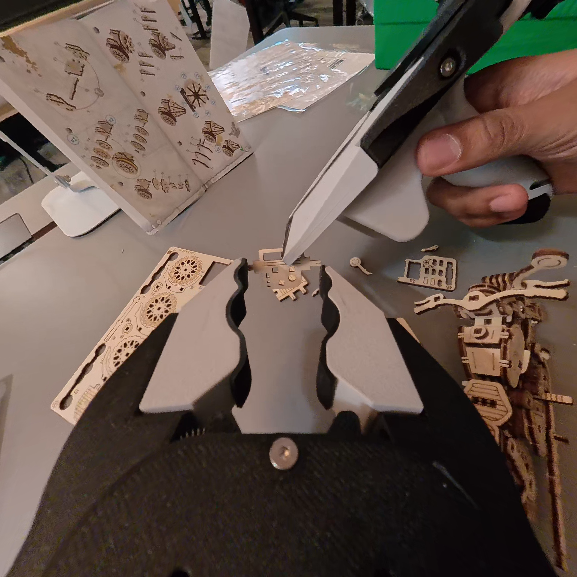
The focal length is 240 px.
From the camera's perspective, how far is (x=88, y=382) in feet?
0.634

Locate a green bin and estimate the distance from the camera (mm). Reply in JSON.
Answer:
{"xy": [530, 31], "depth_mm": 256}

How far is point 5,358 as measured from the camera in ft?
0.742

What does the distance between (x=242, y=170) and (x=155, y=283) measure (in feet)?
0.586

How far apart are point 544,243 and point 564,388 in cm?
10.5

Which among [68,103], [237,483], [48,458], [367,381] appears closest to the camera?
[237,483]

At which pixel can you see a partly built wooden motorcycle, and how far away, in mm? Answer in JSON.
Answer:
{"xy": [499, 343], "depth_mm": 112}

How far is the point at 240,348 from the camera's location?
7.9 centimetres

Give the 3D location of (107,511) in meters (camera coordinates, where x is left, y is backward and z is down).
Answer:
(0.032, -0.043, 0.039)

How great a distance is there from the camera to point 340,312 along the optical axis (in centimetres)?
9.5

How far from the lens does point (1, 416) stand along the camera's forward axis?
19.5 cm

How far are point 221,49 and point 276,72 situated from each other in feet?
7.490

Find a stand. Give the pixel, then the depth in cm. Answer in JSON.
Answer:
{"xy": [78, 204], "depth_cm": 34.3}

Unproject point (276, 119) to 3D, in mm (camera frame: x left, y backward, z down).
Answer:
(17, -358, -250)

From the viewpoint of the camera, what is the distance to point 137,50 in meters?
0.237

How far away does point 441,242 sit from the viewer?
196mm

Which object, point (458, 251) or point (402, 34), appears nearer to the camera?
point (458, 251)

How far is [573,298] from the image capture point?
0.510ft

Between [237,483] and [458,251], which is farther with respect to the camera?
[458,251]

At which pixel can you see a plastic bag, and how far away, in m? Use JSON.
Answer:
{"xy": [290, 74], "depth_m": 0.431}

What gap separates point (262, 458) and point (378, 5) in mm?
499
